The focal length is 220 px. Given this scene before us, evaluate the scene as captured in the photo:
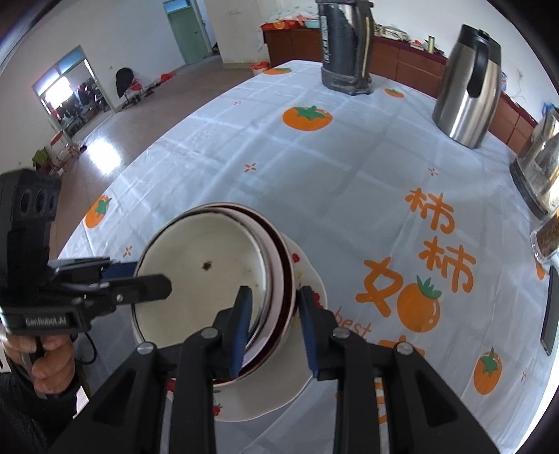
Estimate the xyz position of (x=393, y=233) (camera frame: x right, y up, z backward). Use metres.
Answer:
(0.134, 0.006, -0.212)

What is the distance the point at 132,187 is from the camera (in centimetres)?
33.0

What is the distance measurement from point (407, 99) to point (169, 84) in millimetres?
4789

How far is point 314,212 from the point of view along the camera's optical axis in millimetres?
240

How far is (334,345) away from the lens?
7.3 cm

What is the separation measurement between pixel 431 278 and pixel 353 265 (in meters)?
0.093

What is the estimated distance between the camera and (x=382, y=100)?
1.159 ft

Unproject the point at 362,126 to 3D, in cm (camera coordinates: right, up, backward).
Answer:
(15.4, 19.2, -30.8)

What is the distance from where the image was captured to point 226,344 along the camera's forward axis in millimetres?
75

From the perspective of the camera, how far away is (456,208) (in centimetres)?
21.1

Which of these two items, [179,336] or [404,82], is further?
[404,82]

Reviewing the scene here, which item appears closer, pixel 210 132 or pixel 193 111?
pixel 210 132

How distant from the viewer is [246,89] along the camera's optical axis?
447 millimetres

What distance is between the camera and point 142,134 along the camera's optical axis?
218.9 centimetres

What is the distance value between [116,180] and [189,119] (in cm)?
21.5

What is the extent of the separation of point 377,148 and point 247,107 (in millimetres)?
277

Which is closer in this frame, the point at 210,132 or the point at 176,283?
the point at 176,283
